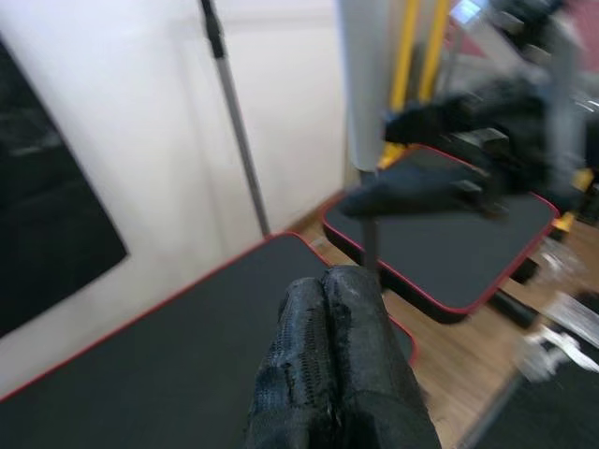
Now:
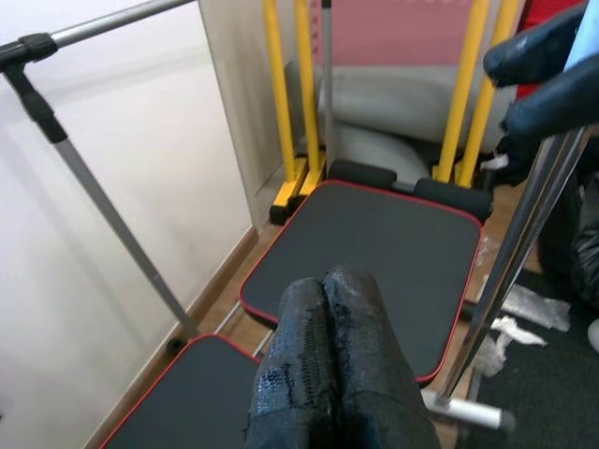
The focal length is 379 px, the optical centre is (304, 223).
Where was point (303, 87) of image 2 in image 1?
[426, 70]
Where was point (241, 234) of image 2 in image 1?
[331, 190]
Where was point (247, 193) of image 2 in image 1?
[346, 154]
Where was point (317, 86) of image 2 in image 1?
[440, 71]
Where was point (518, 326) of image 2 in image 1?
[580, 350]
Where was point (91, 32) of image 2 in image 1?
out of view
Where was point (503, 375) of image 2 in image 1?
[547, 387]
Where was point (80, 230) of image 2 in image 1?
[210, 139]
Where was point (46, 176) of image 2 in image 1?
[198, 88]
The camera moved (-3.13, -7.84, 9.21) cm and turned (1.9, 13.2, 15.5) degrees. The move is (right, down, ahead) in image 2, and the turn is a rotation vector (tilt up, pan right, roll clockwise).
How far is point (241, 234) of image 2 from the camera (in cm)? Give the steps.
Match in image 1: (331, 190)
Lens distortion: small
Corrected for the turn = (331, 190) rotated by (-1.9, -13.2, -15.5) degrees = (236, 208)
Shift in y = 208 - 234 = -26 px
Pixels from centre = 208 - 223 = -15 px
Depth = (focal length * move down - pixels from centre * move ahead) / shift = (379 * (-7.84) - (-15) * 9.21) / (-26) = (-2971.36 - (-138.15)) / (-26) = -2833.21 / (-26) = 109.0 cm
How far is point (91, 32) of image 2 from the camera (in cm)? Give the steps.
Match in image 1: out of view, so can't triangulate
Estimated depth ≈ 43.2 cm
